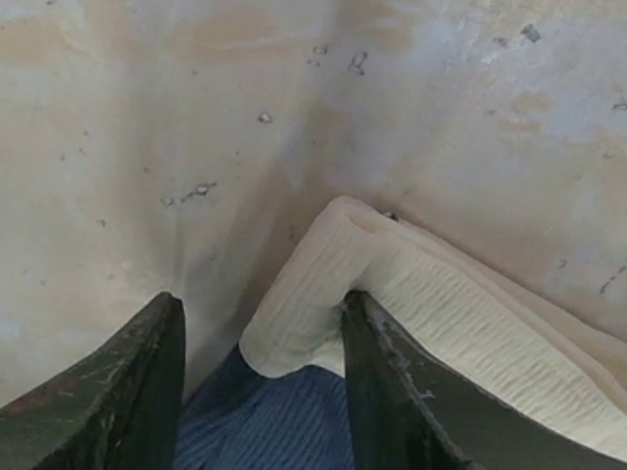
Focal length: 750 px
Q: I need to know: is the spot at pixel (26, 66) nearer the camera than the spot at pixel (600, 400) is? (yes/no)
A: yes
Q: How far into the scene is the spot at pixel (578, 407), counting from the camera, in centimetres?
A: around 15.8 cm
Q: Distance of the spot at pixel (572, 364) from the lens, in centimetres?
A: around 15.4 cm
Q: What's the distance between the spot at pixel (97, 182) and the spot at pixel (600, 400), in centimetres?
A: around 11.0 cm
